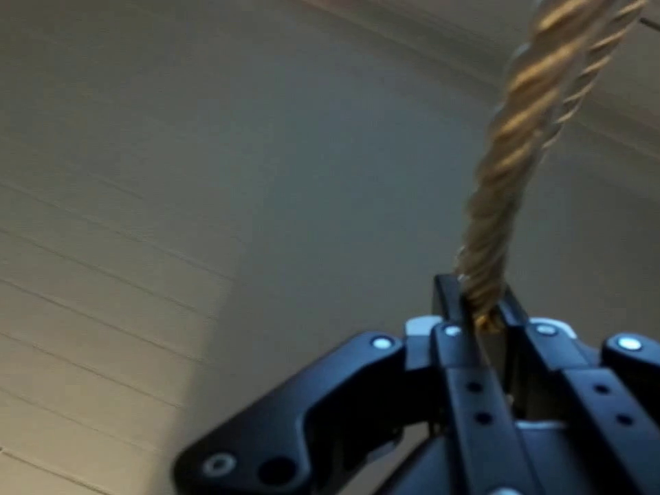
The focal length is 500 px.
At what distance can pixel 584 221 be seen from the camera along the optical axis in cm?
120.7

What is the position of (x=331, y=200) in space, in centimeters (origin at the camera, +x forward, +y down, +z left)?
(115.8, -10.8, -0.4)

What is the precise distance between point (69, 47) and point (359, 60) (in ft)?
2.23

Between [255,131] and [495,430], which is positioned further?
[255,131]

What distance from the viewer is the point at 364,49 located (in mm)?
1306

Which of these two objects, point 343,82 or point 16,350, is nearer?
point 16,350

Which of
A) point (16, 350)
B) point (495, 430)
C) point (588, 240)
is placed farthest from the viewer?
point (588, 240)

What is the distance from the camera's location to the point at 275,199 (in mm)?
1150

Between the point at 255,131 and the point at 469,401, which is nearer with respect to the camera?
the point at 469,401

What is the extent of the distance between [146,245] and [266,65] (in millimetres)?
527

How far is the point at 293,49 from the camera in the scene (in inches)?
50.90

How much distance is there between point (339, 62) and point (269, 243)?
517mm

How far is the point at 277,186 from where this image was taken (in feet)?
3.81

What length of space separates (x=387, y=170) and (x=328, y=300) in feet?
1.13

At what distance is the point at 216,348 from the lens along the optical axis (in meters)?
1.04

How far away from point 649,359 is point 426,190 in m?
1.09

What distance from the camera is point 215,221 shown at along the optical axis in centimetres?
112.3

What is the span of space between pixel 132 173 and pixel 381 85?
0.62m

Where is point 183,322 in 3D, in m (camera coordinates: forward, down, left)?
(1.051, 0.152, 0.294)

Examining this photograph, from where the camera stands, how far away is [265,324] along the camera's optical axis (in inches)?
41.78

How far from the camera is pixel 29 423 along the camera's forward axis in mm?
982

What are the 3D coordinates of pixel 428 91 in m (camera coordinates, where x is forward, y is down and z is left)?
(1.276, -0.399, -0.253)

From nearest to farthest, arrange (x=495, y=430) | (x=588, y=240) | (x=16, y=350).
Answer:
1. (x=495, y=430)
2. (x=16, y=350)
3. (x=588, y=240)
